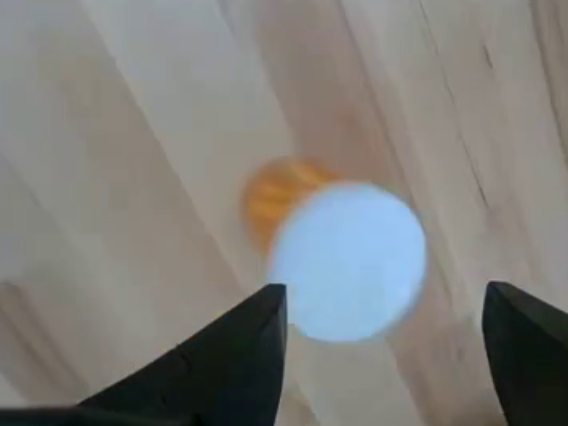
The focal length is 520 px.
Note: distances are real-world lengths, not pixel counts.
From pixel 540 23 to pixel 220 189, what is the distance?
0.15 meters

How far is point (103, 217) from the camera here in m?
0.19

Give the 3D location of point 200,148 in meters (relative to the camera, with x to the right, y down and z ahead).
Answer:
(-0.029, -0.023, 0.188)

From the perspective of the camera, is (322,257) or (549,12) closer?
(322,257)

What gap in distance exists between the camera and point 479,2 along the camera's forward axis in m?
0.20

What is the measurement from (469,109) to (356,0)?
6.6 centimetres

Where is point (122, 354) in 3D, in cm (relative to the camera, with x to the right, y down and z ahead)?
(-6.0, 5.4, 20.1)

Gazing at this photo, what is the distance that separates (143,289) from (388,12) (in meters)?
0.14

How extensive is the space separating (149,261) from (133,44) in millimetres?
76

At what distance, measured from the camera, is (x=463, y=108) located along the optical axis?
20.9cm

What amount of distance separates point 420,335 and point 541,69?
131 millimetres

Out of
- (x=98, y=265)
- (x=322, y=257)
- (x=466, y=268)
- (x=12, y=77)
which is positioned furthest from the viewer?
(x=466, y=268)

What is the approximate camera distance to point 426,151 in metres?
0.21

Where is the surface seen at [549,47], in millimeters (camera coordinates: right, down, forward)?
(115, -72, 211)

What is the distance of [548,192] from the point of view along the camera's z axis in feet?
0.76

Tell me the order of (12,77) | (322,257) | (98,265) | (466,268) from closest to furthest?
1. (322,257)
2. (12,77)
3. (98,265)
4. (466,268)

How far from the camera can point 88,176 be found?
18.2 centimetres

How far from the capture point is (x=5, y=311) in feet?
0.61

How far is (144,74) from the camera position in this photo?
177 millimetres

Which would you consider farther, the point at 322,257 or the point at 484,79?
the point at 484,79

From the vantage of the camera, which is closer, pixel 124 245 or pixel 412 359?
pixel 124 245

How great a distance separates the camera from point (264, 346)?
86mm

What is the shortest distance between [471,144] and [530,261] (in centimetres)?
7.1
